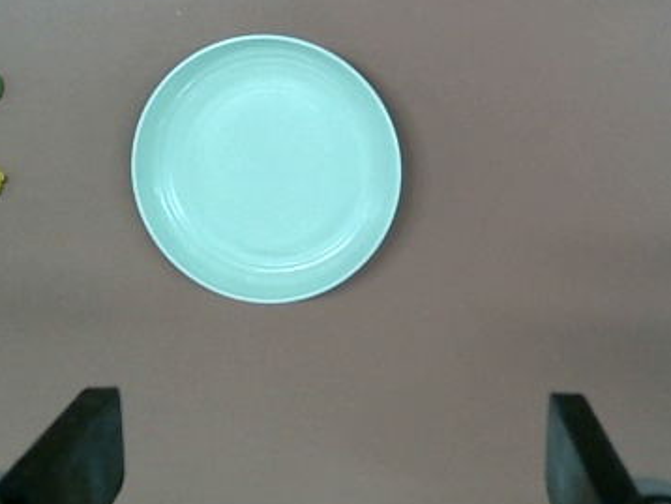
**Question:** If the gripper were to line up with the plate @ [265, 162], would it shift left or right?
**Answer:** left

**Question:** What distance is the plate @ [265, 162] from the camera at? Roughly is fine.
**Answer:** 55 centimetres

